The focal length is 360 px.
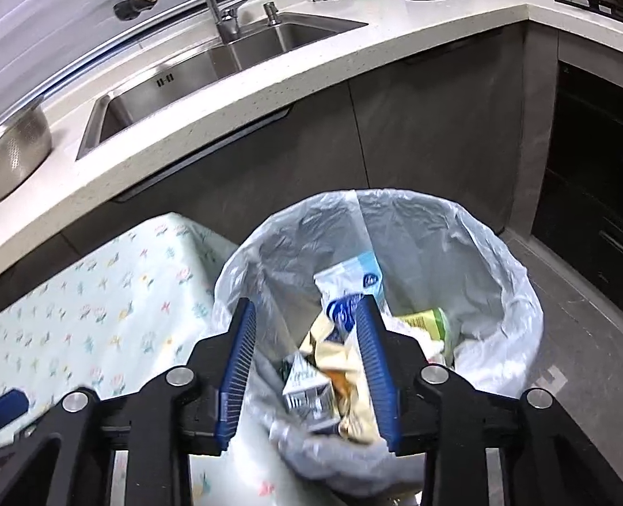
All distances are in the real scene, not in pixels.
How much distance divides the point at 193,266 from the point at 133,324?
0.09 metres

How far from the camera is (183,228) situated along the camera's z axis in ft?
1.30

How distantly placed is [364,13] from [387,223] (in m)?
0.54

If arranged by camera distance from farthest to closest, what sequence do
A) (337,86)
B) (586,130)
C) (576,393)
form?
(576,393)
(586,130)
(337,86)

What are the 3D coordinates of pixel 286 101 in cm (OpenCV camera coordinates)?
(-3.5, -21.4, 47.3)

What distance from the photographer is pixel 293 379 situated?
304mm

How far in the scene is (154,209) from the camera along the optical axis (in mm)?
491

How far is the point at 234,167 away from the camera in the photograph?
0.52 m

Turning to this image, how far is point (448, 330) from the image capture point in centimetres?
37.1

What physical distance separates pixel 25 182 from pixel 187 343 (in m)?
0.55

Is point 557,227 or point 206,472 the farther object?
point 557,227

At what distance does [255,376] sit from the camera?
26.0 cm

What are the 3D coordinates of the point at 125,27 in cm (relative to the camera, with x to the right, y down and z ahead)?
(-52.0, -61.4, 74.5)

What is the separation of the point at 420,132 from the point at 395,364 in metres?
0.65

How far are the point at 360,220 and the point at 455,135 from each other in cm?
48.6

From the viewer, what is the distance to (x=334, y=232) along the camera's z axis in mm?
364

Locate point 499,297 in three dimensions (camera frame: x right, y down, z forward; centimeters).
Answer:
(16.1, 4.1, 27.7)

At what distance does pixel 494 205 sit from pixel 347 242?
786mm

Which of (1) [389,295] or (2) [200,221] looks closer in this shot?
(1) [389,295]

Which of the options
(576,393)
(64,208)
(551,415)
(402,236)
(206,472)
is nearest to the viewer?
(551,415)

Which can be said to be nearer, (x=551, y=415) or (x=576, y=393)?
(x=551, y=415)

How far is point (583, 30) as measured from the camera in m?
0.45

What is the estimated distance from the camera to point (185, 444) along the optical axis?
0.07 meters
